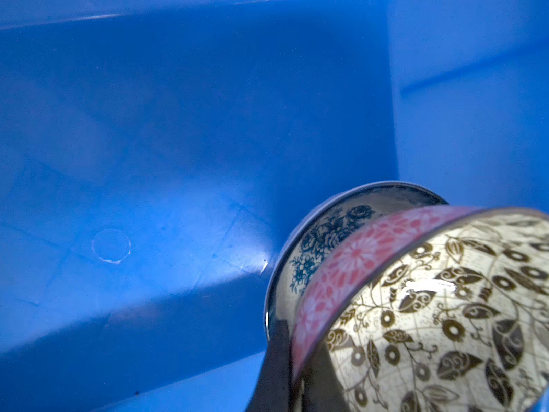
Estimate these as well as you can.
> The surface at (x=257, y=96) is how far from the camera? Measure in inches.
Approximately 5.6in
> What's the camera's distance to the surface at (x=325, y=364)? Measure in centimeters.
Approximately 6.9cm
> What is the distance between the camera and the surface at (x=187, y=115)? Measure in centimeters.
Approximately 14.0cm
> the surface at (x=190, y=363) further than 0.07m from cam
Yes
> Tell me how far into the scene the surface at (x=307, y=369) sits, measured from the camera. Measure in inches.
Approximately 2.7in
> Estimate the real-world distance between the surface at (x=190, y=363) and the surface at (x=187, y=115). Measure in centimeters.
Approximately 16.0cm
